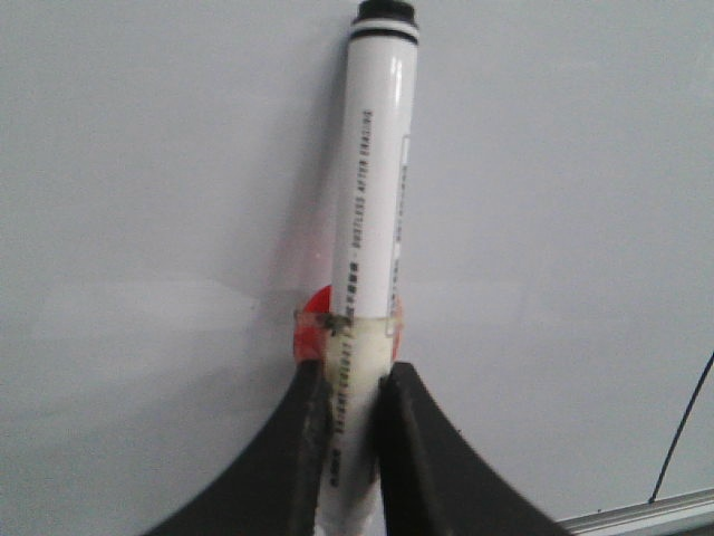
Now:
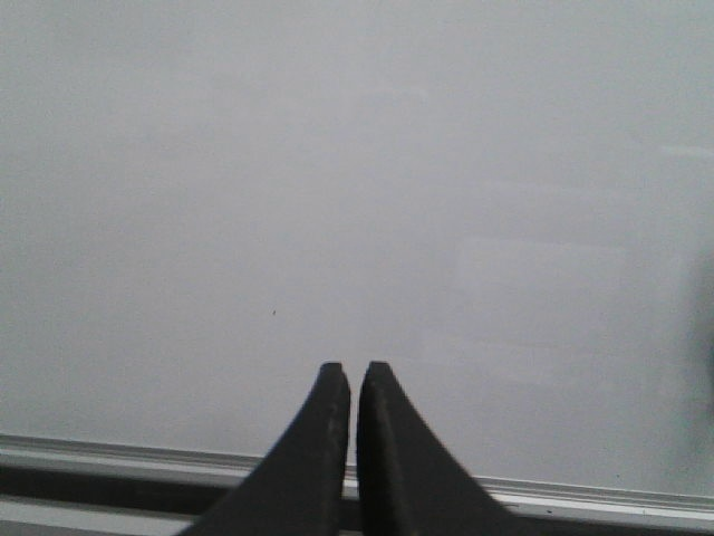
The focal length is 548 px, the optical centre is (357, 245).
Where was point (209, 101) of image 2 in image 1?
out of view
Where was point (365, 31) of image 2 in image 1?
out of view
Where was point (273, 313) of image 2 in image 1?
out of view
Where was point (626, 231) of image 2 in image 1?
[36, 170]
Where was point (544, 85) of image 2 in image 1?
out of view
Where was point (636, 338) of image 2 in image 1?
[111, 376]
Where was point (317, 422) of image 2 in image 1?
on the gripper
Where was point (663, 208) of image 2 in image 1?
[109, 119]
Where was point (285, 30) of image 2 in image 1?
out of view
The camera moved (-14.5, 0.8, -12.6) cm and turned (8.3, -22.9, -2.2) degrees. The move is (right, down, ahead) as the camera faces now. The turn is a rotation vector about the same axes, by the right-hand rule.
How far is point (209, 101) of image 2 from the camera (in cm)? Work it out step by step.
In image 1: out of view, so can't triangulate
Depth ≈ 26.5 cm
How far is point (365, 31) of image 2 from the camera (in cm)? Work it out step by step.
In image 1: out of view, so can't triangulate
Depth ≈ 25.2 cm
